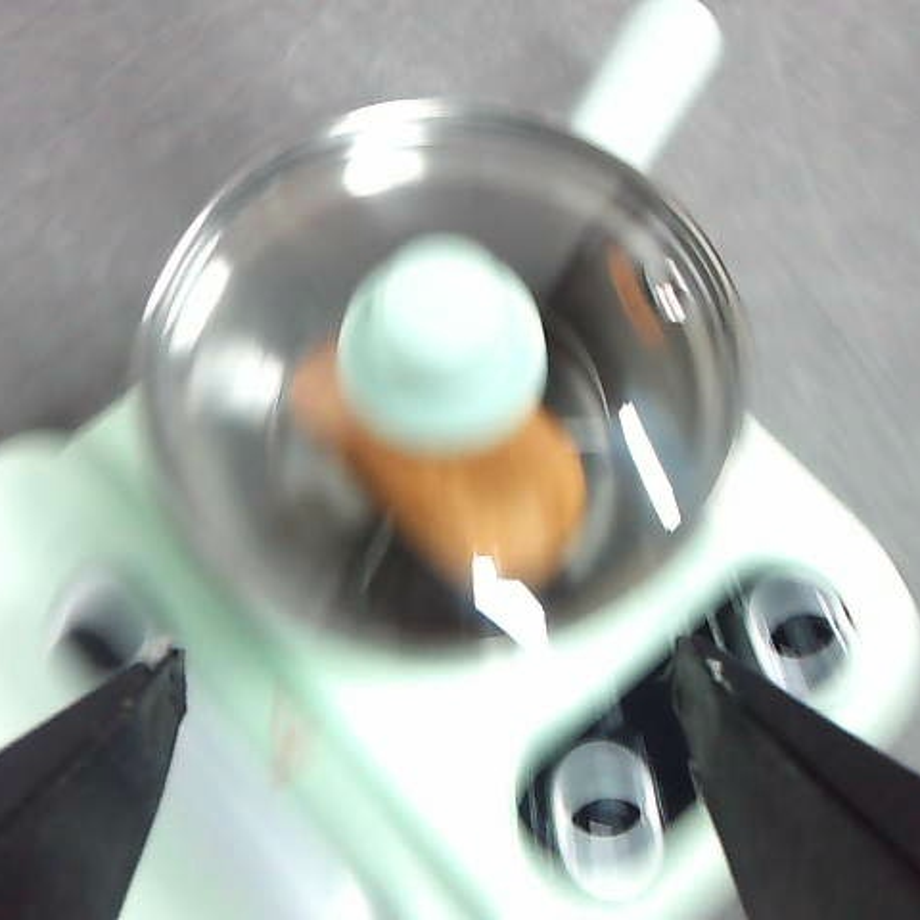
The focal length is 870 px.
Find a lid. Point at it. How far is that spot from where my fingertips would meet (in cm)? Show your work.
Where the fingertips would meet: pixel (439, 670), depth: about 12.3 cm
Lid: pixel (441, 368), depth: about 19.1 cm
Forward = object depth - fingertip depth = 19.1 - 12.3 = 6.8 cm
Right of the fingertips: about 0.1 cm
Down from the fingertips: about -5.0 cm
Distance = sqrt(forward^2 + right^2 + down^2) = sqrt(6.8^2 + 0.1^2 + (-5.0)^2) = 8.4 cm
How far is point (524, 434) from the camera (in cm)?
22.8
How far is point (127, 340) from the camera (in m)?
0.385
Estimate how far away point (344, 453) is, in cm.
23.7
